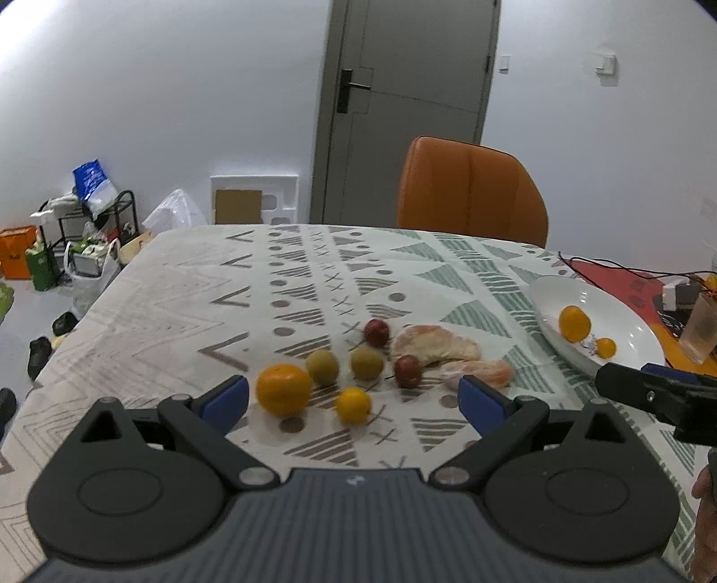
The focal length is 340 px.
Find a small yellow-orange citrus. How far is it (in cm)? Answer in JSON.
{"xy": [353, 405], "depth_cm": 21.7}
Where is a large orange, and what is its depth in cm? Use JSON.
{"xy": [283, 388], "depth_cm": 21.2}
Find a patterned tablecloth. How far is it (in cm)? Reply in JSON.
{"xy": [179, 305], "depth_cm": 30.8}
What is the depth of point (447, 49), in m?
1.322
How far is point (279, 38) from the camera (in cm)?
120.3
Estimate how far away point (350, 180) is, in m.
1.652
